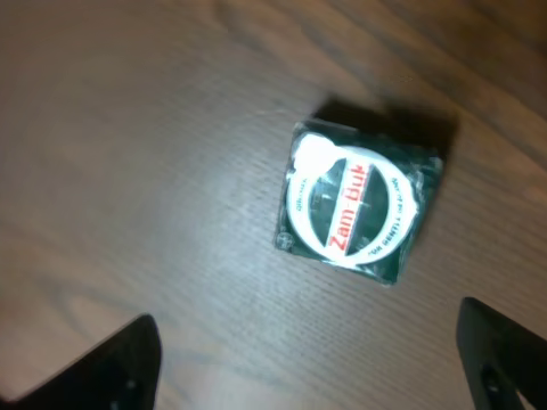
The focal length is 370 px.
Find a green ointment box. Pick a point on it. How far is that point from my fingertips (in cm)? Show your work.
Where the fingertips would meet: pixel (296, 339), depth ≈ 9.5 cm
Green ointment box: pixel (362, 180), depth ≈ 15.4 cm
Ahead = object depth − fingertip depth = 15.4 − 9.5 = 5.9 cm
Right of the fingertips ≈ 2.7 cm
Down from the fingertips ≈ -4.4 cm
Distance = √(ahead² + right² + down²) = √(5.9² + 2.7² + (-4.4)²) = 7.8 cm
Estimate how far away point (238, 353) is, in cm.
24.2
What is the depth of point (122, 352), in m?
0.076
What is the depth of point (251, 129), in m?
0.187
